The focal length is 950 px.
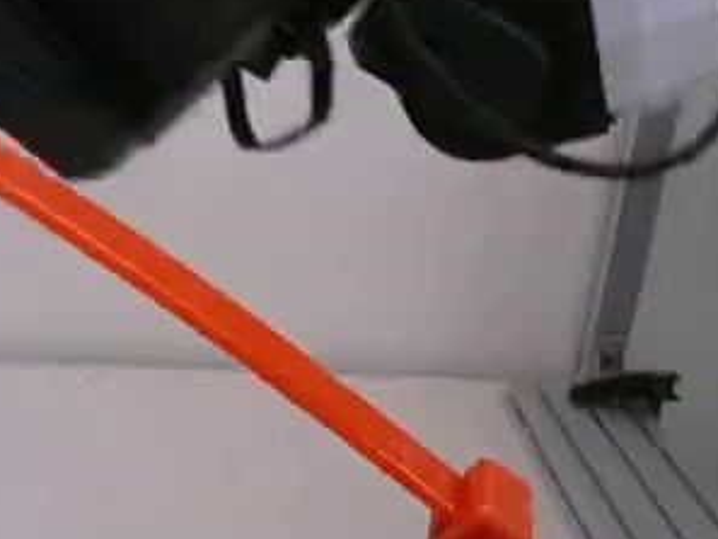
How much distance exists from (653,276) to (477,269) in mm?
190

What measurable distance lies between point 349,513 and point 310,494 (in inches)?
1.57

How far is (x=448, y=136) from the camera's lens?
30.0 centimetres

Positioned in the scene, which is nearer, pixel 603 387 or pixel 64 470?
pixel 64 470

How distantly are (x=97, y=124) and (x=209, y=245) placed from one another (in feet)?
2.353

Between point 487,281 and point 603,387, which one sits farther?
point 487,281

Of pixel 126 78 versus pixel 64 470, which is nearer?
pixel 126 78

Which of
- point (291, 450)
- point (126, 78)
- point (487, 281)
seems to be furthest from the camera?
point (487, 281)

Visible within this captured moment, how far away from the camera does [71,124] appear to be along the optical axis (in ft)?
0.650

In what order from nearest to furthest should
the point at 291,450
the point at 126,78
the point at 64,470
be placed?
the point at 126,78, the point at 64,470, the point at 291,450

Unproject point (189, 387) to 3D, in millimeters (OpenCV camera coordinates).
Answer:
(-162, 115, 917)

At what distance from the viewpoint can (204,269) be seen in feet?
3.028

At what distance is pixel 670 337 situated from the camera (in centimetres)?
100.3

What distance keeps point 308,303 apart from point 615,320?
12.20 inches

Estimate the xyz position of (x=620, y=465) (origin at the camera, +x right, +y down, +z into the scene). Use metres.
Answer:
(0.222, 0.167, 0.787)

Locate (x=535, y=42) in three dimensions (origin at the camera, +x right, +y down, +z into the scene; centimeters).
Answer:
(5.3, -6.8, 28.5)

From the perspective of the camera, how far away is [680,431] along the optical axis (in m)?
1.053

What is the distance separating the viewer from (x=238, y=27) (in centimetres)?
20.9

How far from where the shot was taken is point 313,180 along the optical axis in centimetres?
90.1

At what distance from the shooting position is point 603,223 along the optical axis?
934 mm

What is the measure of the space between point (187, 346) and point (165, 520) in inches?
10.37

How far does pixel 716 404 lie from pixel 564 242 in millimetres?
283

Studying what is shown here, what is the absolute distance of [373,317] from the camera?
3.145 feet
